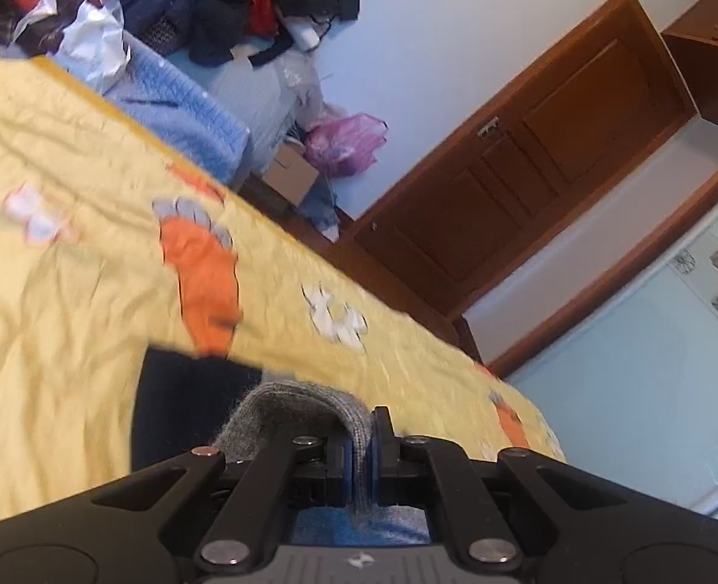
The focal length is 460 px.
Prompt: quick q: the surface at (541, 359) farther from cam than the surface at (511, 243)? Answer in JSON.
Response: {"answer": false}

Prompt: Find the depth of the surface at (100, 231). Answer in feet. Answer in JSON.
Response: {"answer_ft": 1.0}

Prompt: Let me know the depth of the surface at (433, 100). Answer in feet. Answer in JSON.
Response: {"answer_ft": 6.8}

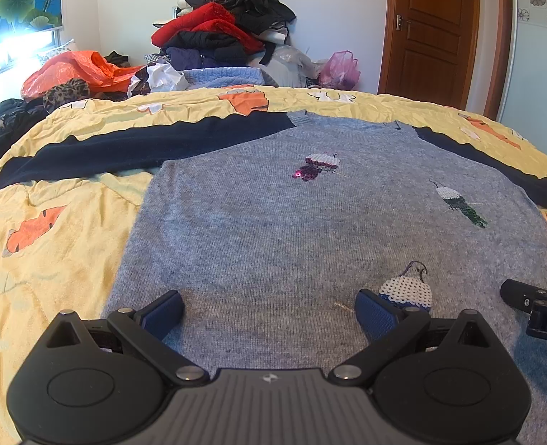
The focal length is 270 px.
Prompt: quick q: the surface at (263, 41) farther from cam than the surface at (79, 56)? Answer in JSON.
Response: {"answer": true}

Prompt: Find the depth of the surface at (131, 58). Answer in feet. Answer in JSON.
Response: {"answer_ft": 6.4}

Prompt: Let me know the depth of the surface at (225, 136). Answer in feet. Answer in JSON.
Response: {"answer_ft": 1.0}

